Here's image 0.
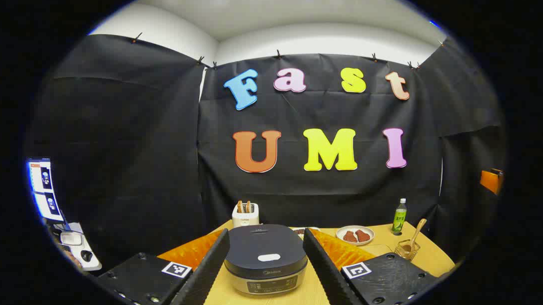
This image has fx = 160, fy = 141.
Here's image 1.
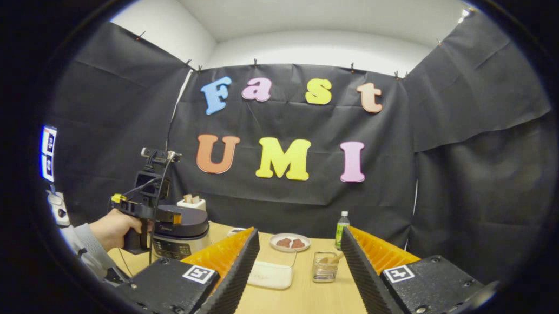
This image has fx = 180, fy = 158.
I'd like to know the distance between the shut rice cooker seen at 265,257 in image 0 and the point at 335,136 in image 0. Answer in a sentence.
Between the shut rice cooker seen at 265,257 in image 0 and the point at 335,136 in image 0, the distance is 0.879 meters.
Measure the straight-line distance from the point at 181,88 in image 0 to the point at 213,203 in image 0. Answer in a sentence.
Going straight from the point at 181,88 in image 0 to the point at 213,203 in image 0 covers 1.006 meters.
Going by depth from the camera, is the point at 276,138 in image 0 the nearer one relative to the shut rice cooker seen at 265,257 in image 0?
no
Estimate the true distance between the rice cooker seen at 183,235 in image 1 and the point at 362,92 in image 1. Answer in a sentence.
The estimated distance from the point at 362,92 in image 1 to the rice cooker seen at 183,235 in image 1 is 1.483 meters.
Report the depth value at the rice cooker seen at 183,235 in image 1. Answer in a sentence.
The rice cooker seen at 183,235 in image 1 sits 0.390 meters from the camera.
